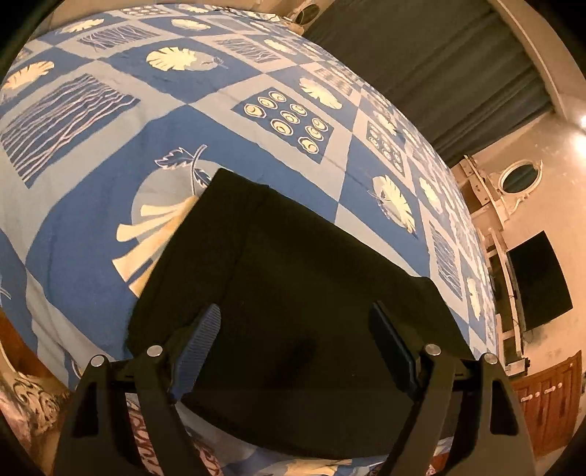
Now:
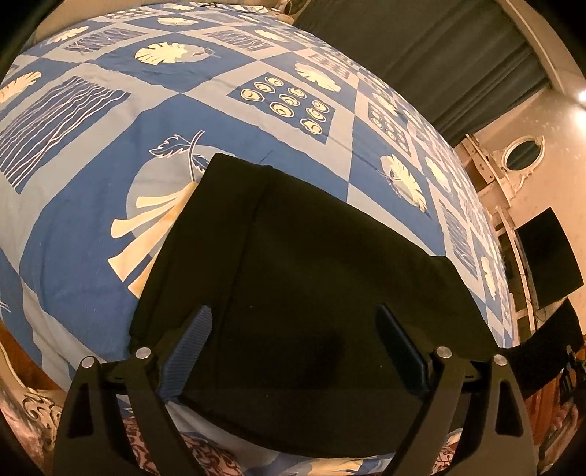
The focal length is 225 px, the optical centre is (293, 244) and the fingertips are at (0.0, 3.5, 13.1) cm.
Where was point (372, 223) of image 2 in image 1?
[356, 244]
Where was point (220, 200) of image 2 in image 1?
[217, 215]
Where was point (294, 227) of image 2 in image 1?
[282, 245]
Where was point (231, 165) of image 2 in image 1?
[232, 181]
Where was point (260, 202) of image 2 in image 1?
[253, 219]
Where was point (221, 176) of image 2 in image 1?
[221, 191]
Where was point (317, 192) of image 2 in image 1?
[306, 212]
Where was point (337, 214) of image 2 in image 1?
[324, 232]
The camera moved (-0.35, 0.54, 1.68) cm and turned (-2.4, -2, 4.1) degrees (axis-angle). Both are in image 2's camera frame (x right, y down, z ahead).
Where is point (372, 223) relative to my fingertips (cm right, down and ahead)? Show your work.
Same point in image 1: (356, 244)
Lens distortion: small
Without the rotation = (356, 244) rotated by (2.4, 2, -4.1) degrees = (364, 230)
Disparity in x = 364 − 372 = -8 px, too small to triangulate
Estimated depth ≈ 19.6 cm
Right of the camera ≈ 7.2 cm
Down from the camera ≈ -1.9 cm
From the fingertips = (right, down, depth) − fingertips = (7.2, -1.9, 19.6) − (0.0, 3.5, 13.1) = (7.2, -5.4, 6.5) cm
Between the fingers? no
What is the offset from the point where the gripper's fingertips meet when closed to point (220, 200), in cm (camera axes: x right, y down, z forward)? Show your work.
Same point in image 1: (217, 215)
Lens distortion: too large to triangulate
Estimated depth ≈ 14.8 cm
Right of the camera ≈ -5.1 cm
Down from the camera ≈ -3.1 cm
From the fingertips = (right, down, depth) − fingertips = (-5.1, -3.1, 14.8) − (0.0, 3.5, 13.1) = (-5.1, -6.6, 1.7) cm
Between the fingers? no
